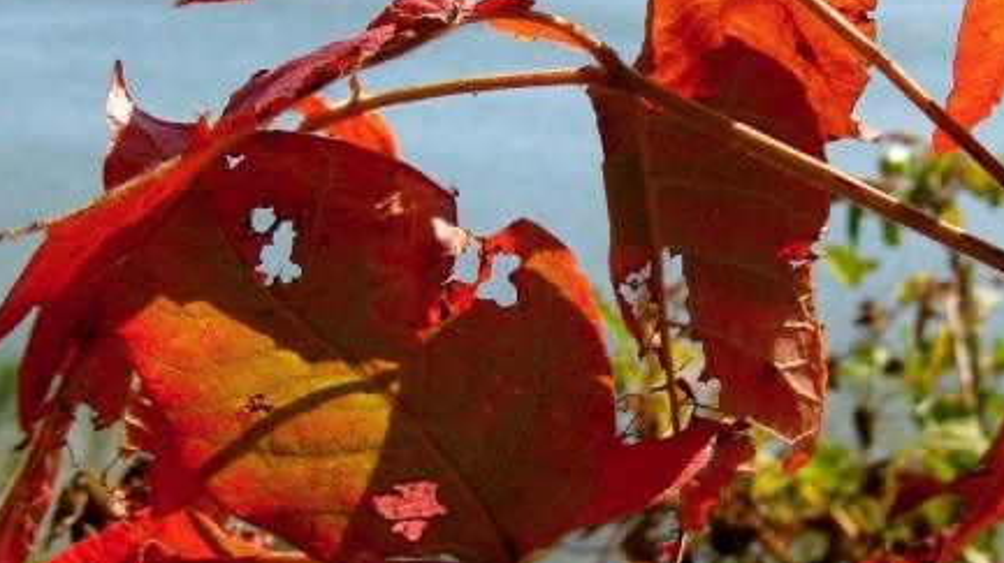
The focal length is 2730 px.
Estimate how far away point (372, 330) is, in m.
0.424
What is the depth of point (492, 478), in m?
0.427
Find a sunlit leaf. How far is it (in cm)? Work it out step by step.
Pixel: (722, 242)
Edges: (708, 56), (801, 450)
Size in pixels = √((801 - 708)² + (450 - 56)²) = 405 px
Physical size ≈ 6.7 cm
Depth = focal length · physical size / size in pixels = 2730 · 6.7 / 405 = 45.2 cm
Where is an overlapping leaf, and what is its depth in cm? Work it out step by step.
Pixel: (367, 360)
Edges: (144, 239), (692, 457)
Size in pixels = √((692 - 144)² + (457 - 239)²) = 590 px
Physical size ≈ 9.1 cm
Depth = focal length · physical size / size in pixels = 2730 · 9.1 / 590 = 42.1 cm
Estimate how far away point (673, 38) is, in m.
0.458
